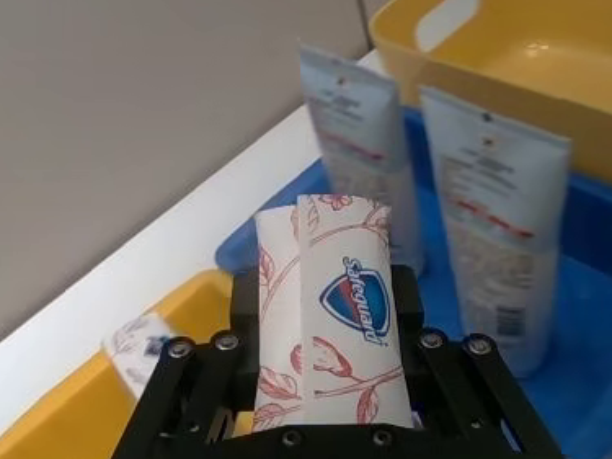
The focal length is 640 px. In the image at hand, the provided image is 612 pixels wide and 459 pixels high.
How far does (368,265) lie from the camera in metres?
0.161

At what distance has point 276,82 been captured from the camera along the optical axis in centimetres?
64.3

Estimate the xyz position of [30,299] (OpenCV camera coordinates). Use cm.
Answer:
(-22.5, 5.7, 52.0)

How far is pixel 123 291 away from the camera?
50.5 centimetres

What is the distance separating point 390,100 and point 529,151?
0.074 m

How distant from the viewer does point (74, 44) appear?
1.550 feet

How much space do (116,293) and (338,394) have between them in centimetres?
39.5

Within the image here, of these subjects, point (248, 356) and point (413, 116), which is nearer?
point (248, 356)

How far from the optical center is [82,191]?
20.56 inches

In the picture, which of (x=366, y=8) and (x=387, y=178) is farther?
(x=366, y=8)

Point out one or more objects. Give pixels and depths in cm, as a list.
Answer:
- white box [325,293]: 15.5 cm

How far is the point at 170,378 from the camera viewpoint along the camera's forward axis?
14.5 centimetres

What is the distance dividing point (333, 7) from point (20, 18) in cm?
32.4

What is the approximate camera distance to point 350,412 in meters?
0.141

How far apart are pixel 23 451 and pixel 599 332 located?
339 millimetres

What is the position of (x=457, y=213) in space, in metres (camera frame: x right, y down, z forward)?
(0.072, -0.008, 0.306)

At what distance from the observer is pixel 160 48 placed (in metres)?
0.530
